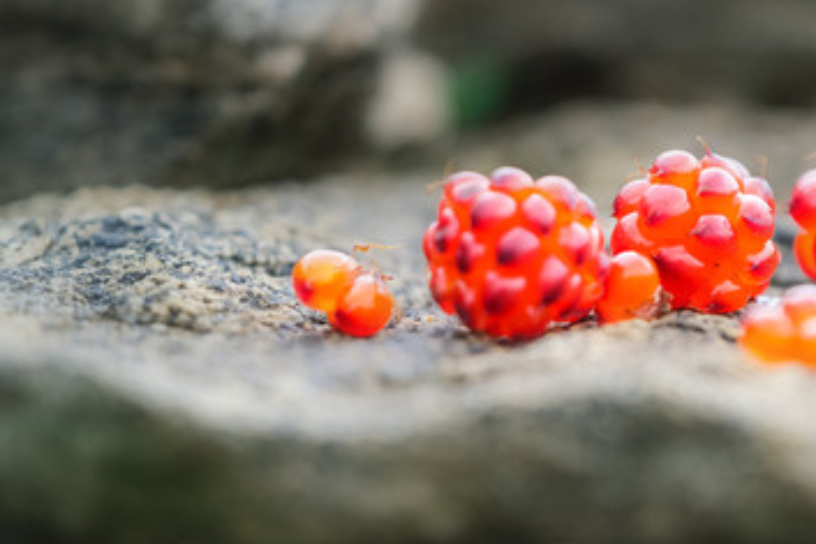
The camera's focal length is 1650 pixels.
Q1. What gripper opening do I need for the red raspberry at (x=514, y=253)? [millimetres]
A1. approximately 14 millimetres

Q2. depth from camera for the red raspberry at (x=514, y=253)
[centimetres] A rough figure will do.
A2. approximately 12 centimetres

